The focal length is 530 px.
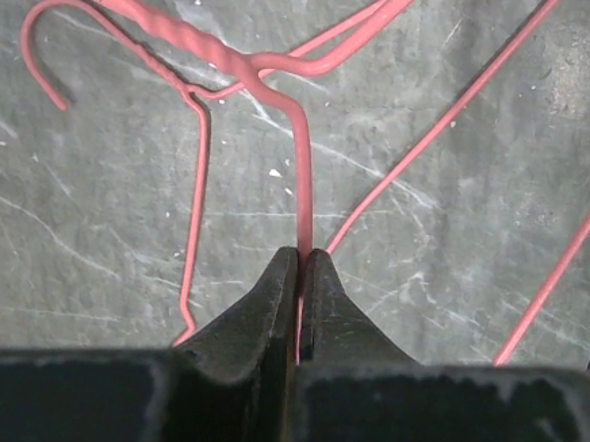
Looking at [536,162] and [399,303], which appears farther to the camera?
[399,303]

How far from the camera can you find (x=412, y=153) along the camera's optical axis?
0.929ft

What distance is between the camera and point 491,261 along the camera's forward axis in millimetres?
307

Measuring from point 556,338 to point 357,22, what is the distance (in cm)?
22.6

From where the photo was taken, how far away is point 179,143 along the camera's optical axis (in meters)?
0.30

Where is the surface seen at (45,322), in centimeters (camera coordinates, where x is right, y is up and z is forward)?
(-16.9, -6.8, 37.1)

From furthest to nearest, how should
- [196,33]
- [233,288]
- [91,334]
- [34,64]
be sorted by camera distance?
[91,334], [233,288], [34,64], [196,33]

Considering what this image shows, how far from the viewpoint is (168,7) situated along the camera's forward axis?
10.80 inches

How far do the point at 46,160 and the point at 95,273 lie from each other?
78 mm

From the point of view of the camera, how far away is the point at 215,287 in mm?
340

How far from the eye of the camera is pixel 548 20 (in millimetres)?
250

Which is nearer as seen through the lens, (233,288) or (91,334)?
(233,288)

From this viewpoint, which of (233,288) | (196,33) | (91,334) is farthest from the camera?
(91,334)

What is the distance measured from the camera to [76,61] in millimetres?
293

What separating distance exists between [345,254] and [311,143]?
7.1 cm

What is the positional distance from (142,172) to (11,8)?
10.9 centimetres

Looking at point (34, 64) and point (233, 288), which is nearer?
point (34, 64)

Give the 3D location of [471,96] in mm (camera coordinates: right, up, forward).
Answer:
(92, 65, 268)

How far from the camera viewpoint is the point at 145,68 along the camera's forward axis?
0.29 metres

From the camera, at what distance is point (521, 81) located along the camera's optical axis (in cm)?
26.3

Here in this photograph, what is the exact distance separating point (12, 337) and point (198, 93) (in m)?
0.23

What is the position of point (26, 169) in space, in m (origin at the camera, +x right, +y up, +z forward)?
(-0.160, 0.031, 0.325)

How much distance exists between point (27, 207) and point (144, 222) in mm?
74
